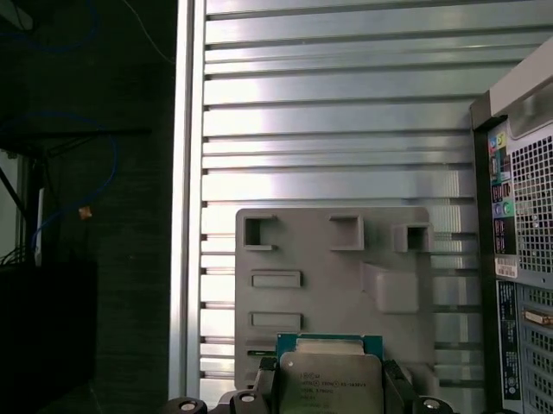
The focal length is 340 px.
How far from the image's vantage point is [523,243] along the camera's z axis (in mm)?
299

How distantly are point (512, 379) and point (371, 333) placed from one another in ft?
0.444

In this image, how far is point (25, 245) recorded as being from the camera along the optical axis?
1.285 meters

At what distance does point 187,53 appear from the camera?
0.443 metres

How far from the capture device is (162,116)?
137.2 centimetres

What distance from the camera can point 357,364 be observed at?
0.139 metres

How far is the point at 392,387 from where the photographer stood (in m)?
0.124

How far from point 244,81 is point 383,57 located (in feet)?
0.568

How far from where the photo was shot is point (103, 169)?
1373mm

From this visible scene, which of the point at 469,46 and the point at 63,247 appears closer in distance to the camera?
the point at 469,46

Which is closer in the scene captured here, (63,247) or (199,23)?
(199,23)

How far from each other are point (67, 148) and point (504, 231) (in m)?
1.534

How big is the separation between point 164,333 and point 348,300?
1.127 metres

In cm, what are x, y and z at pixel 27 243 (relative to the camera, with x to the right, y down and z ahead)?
(-95.0, 12.0, 129.0)

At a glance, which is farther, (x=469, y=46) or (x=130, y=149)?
(x=130, y=149)

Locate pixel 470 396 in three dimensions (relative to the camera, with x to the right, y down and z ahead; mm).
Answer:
(212, 202, 370)

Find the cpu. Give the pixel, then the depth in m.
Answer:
[328,379], 0.139 m

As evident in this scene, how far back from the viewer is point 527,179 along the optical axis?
0.291m

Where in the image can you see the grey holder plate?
[333,268]
